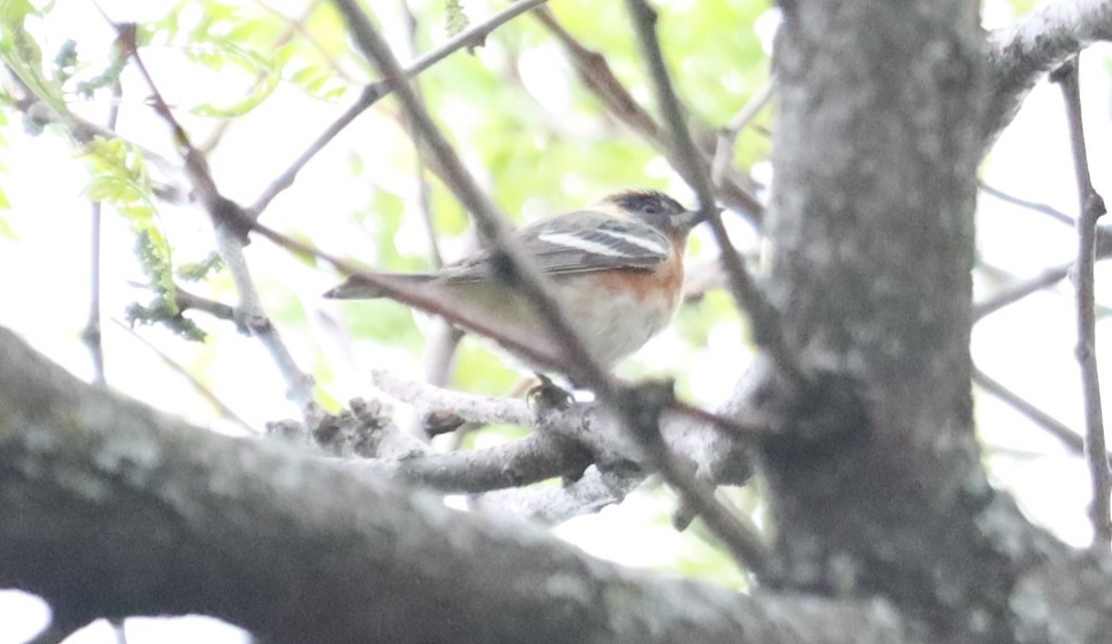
- Determine the physical width of the bird at (580, 276). Reply in plain English.
- For the bird at (580, 276), the width is 2.3 inches.
